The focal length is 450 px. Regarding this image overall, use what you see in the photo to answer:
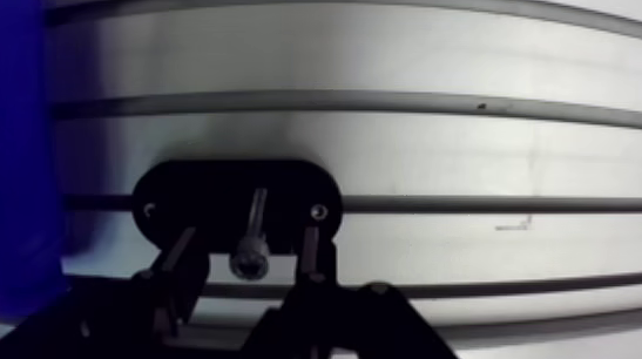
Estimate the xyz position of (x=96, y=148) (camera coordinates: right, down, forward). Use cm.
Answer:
(-11.6, -1.7, 21.2)

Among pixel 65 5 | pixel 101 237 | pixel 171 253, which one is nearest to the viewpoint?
pixel 171 253

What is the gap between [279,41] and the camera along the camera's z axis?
0.196 metres

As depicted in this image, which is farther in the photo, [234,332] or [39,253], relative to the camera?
[234,332]

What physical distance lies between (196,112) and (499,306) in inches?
7.65

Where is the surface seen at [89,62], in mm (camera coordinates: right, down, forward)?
(-115, -59, 198)

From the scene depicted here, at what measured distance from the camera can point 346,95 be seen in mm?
206

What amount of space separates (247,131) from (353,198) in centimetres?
6.1

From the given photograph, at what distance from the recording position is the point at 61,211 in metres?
0.218

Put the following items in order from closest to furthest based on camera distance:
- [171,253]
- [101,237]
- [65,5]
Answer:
[171,253] < [65,5] < [101,237]

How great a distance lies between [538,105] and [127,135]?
0.206 m

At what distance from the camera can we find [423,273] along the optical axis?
228 millimetres

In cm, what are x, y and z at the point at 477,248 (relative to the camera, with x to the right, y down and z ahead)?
(8.2, 3.5, 22.4)

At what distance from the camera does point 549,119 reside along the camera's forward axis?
206 millimetres

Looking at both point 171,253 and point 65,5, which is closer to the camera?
point 171,253

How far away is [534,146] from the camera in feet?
0.678

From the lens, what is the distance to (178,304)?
136mm

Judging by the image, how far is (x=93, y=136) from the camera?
0.210m

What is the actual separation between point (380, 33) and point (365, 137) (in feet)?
0.161

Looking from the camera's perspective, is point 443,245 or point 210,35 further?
point 443,245

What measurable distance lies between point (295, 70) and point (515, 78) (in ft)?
0.342

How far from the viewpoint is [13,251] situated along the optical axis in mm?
170

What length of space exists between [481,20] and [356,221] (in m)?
0.115
